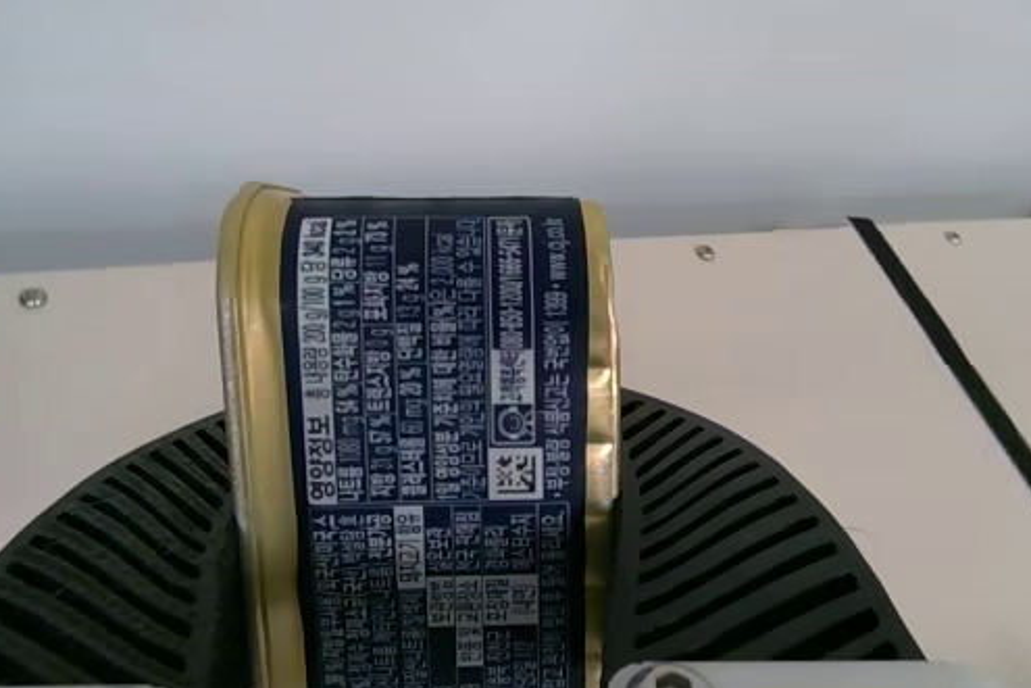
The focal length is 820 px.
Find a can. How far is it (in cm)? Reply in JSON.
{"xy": [442, 524], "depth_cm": 10.0}
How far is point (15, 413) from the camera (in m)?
0.398
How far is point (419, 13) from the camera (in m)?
0.470
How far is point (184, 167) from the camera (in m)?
0.504
